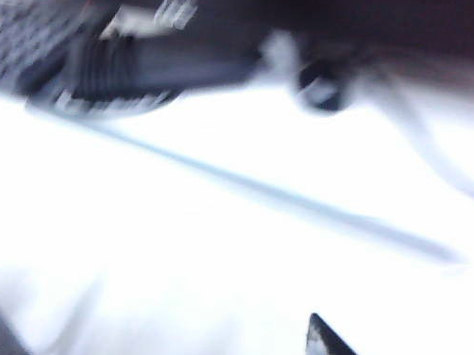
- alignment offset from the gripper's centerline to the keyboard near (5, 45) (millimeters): 159 left and 36 down
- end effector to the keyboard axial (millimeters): 307
